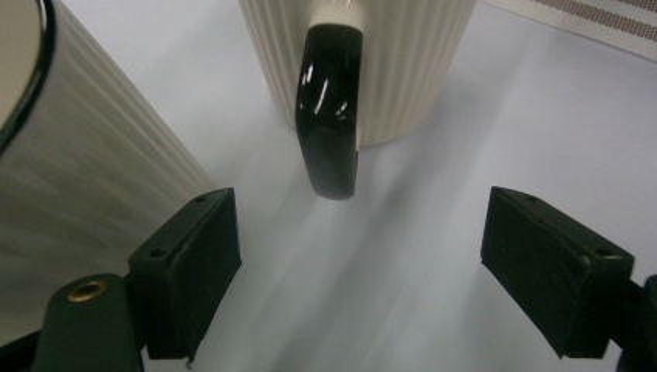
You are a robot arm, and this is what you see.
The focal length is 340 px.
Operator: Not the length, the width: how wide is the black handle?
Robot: 14 millimeters
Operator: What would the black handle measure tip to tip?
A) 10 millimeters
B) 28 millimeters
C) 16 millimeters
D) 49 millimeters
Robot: D
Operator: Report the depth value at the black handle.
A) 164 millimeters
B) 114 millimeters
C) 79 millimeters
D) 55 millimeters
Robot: C
